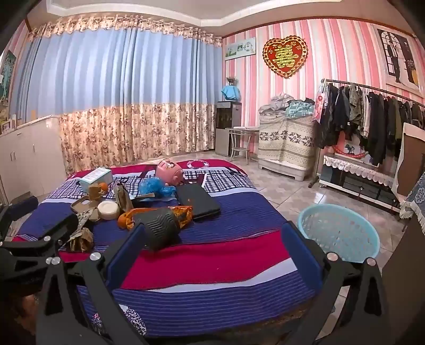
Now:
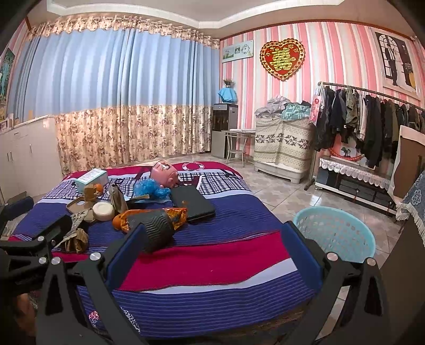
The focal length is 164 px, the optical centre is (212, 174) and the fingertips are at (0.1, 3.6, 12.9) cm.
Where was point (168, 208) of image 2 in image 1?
[174, 207]
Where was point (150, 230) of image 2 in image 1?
[156, 228]
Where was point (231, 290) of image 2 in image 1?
[237, 288]
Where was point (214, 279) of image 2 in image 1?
[219, 277]
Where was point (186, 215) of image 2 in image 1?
[191, 213]
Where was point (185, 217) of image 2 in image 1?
[191, 215]
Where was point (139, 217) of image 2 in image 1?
[144, 216]
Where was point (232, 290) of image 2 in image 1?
[238, 288]
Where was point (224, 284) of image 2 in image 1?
[230, 282]
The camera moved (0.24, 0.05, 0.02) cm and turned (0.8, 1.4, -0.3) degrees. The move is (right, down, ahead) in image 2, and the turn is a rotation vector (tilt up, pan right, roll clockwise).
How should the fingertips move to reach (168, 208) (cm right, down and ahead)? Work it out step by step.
Same point in image 1: (174, 207)
Lens distortion: small
Corrected for the turn = (174, 207) rotated by (-0.8, -1.4, 0.3) degrees = (169, 209)
Disparity in x = 169 - 168 = 1 px, too small to triangulate
Depth: about 33.6 cm
Right of the camera: about -9.5 cm
Down from the camera: about 7.4 cm
From the fingertips = (right, down, depth) - fingertips = (-9.5, 7.4, 33.6) - (0.1, 3.6, 12.9) = (-9.6, 3.8, 20.7) cm
Is that point where the fingertips would close? no
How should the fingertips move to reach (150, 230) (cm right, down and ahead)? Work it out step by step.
Same point in image 1: (156, 228)
Lens distortion: small
Corrected for the turn = (156, 228) rotated by (-0.8, -1.4, 0.3) degrees = (151, 231)
Disparity in x = 151 - 150 = 1 px, too small to triangulate
Depth: about 25.0 cm
Right of the camera: about -10.4 cm
Down from the camera: about 9.4 cm
From the fingertips = (right, down, depth) - fingertips = (-10.4, 9.4, 25.0) - (0.1, 3.6, 12.9) = (-10.5, 5.8, 12.1) cm
Is that point where the fingertips would close? no
